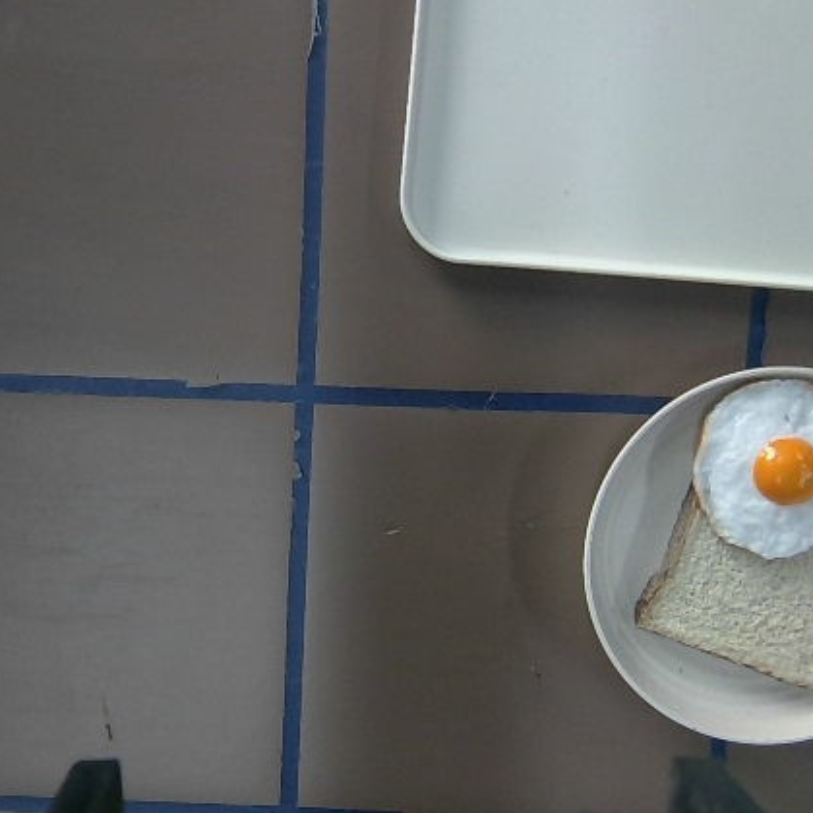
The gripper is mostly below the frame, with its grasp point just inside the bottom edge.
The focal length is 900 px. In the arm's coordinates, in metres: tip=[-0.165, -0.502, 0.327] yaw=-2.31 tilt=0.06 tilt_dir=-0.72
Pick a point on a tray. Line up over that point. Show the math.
Tray: at (676, 136)
Going straight down, the gripper lands at: (347, 531)
Gap right in the picture ≈ 0.176 m
Gap up in the picture ≈ 0.206 m
Picture right, in the arm's axes = (cos(yaw), sin(yaw)) = (cos(-2.31), sin(-2.31)) = (-0.674, -0.739)
Picture up, in the arm's axes = (-sin(yaw), cos(yaw)) = (0.739, -0.674)
Move = gap right × picture right + gap up × picture up = 0.176 × (-0.674, -0.739) + 0.206 × (0.739, -0.674) = (0.034, -0.269) m
Goal = tip + move = (-0.165, -0.502) + (0.034, -0.269) = (-0.131, -0.771) m
Distance to move = √(0.034² + (-0.269)²) = 0.271 m
Already lined up (within 0.02 m)? 0.271 ≥ 0.02, so no
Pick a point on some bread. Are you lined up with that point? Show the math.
Bread: at (775, 616)
Going straight down, the gripper lands at: (347, 531)
Gap right in the picture ≈ 0.226 m
Gap up in the picture ≈ -0.047 m
Picture right, in the arm's axes = (cos(yaw), sin(yaw)) = (cos(-2.31), sin(-2.31)) = (-0.674, -0.739)
Picture up, in the arm's axes = (-sin(yaw), cos(yaw)) = (0.739, -0.674)
Move = gap right × picture right + gap up × picture up = 0.226 × (-0.674, -0.739) + (-0.047) × (0.739, -0.674) = (-0.187, -0.135) m
Goal = tip + move = (-0.165, -0.502) + (-0.187, -0.135) = (-0.352, -0.637) m
Distance to move = √((-0.187)² + (-0.135)²) = 0.231 m
Lined up (within 0.02 m)? 0.231 ≥ 0.02, so no
